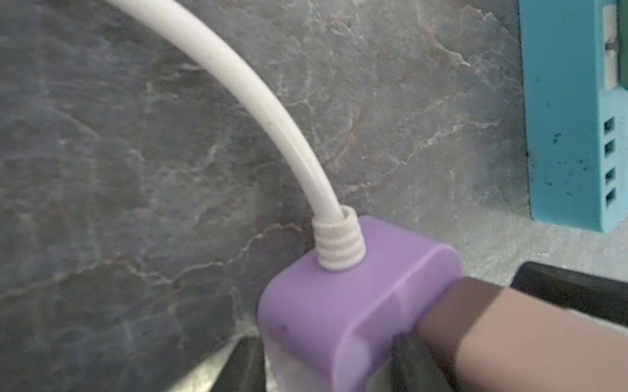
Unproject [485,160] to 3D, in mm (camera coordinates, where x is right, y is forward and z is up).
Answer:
(74, 174, 15)

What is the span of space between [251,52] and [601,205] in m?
0.166

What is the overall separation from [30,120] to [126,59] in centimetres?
2.1

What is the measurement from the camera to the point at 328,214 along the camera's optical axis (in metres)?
0.108

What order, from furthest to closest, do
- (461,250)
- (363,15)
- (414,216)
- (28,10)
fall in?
1. (461,250)
2. (414,216)
3. (363,15)
4. (28,10)

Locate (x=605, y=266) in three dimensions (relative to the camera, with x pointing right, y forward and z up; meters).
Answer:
(0.199, 0.285, -0.043)

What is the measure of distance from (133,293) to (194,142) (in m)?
0.034

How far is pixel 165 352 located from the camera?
0.333ft

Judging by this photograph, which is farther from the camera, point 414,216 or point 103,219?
point 414,216

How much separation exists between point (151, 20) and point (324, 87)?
5.3cm

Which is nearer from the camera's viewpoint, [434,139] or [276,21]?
[276,21]

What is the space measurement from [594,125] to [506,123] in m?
0.034

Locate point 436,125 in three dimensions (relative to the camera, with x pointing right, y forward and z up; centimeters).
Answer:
(4.6, 15.0, 2.6)

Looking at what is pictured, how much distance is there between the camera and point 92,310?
90 millimetres

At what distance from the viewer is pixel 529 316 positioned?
0.095 meters

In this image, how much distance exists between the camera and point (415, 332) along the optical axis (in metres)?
0.105

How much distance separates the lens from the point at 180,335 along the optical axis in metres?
0.103

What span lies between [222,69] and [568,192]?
0.565 feet

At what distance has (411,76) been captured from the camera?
137mm

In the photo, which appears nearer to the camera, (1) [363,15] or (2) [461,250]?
(1) [363,15]

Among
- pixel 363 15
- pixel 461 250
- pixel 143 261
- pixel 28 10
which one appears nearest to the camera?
pixel 28 10

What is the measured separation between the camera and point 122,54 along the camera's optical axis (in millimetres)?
83

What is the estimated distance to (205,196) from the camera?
10.0cm
